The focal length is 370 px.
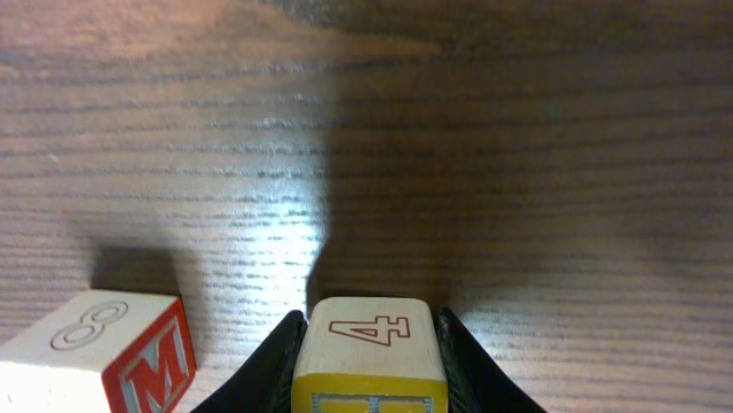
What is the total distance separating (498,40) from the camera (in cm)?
7.4

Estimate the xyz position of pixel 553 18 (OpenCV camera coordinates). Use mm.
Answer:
(37, -36, 71)

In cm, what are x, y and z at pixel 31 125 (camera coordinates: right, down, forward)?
(-8.5, -2.0, 9.4)

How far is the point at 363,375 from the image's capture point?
0.225 feet

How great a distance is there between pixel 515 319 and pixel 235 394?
6.8 cm

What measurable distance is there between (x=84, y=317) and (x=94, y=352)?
0.017 meters

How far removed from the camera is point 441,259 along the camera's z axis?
0.091 meters

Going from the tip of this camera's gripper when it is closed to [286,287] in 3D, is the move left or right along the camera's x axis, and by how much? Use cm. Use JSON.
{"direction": "left", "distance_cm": 2.0}

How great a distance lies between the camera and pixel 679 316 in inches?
3.46

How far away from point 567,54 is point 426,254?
52mm

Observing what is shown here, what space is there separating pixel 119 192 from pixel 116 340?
37 millimetres

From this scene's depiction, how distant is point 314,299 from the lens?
10.0cm

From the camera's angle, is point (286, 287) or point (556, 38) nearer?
point (556, 38)

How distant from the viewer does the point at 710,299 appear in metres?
0.086

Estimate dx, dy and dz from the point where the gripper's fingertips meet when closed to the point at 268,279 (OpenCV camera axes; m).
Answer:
(-0.025, -0.015, 0.005)

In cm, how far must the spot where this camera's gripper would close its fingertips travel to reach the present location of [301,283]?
2.2

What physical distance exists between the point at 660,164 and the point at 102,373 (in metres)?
0.127

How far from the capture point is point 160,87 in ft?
0.283

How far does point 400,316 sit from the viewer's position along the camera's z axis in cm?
8.7

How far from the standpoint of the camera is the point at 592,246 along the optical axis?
0.085 metres

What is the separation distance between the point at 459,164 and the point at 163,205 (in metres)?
0.076

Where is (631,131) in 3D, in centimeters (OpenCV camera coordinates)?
(5.5, -1.5, 7.6)

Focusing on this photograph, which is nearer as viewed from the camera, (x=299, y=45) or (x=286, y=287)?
(x=299, y=45)

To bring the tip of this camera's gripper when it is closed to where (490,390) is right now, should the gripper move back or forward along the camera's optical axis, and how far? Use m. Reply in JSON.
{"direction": "back", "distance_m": 0.034}
